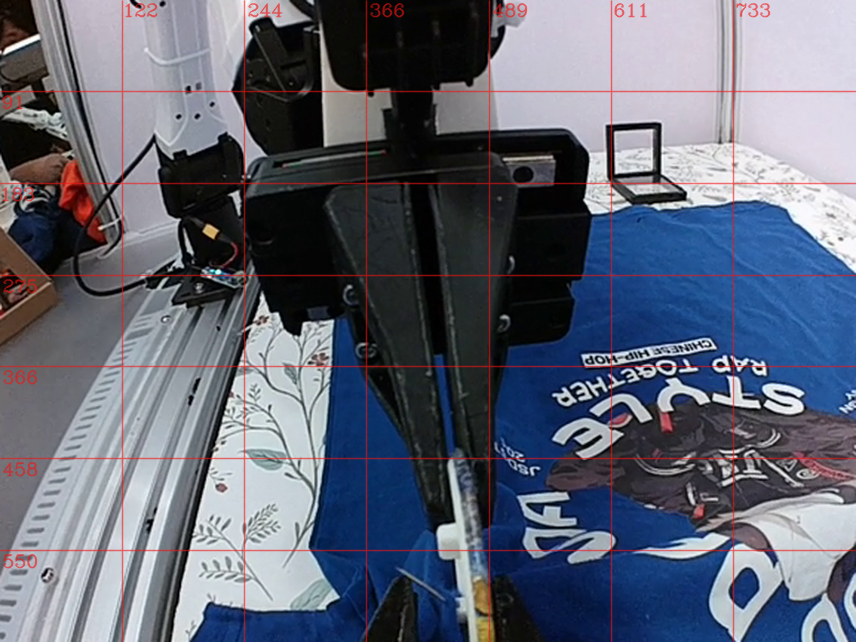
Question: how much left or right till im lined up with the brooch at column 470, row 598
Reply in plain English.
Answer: For the fingers to line up with the brooch at column 470, row 598, the hand should shift 0.003 m right.

